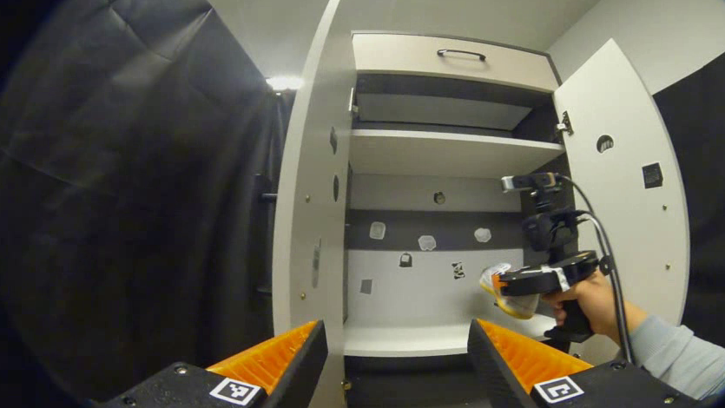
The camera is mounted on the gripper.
From the viewpoint of this photo, point (310,275) is 24.4 centimetres away.
The estimated distance from point (310,275) to point (234,376) is 15.9 centimetres.
The distance between the lens and point (479,160) is 57.7 centimetres.
Of point (229,194) and point (294,295), the one nearer the lens is point (294,295).
